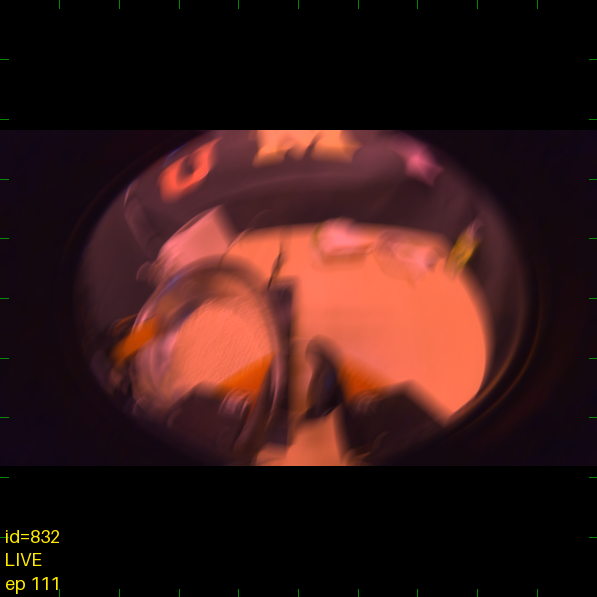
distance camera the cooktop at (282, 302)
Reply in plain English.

The estimated depth of the cooktop at (282, 302) from the camera is 23.5 centimetres.

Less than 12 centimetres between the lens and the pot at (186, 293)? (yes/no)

No

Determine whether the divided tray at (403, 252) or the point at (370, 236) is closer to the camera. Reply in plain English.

Between the point at (370, 236) and the divided tray at (403, 252), the nearer to the camera turns out to be the divided tray at (403, 252).

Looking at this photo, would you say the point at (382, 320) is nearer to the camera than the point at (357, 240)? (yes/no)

Yes

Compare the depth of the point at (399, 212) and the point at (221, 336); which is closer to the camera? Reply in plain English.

Looking at the point at (399, 212) and the point at (221, 336), what sits nearer the lens is the point at (221, 336).

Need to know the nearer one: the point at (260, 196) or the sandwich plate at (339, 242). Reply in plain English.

Comparing how far the point at (260, 196) and the sandwich plate at (339, 242) are from the camera, the nearer is the sandwich plate at (339, 242).

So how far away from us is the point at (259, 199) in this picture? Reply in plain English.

In this image, the depth of the point at (259, 199) is roughly 42.6 centimetres.

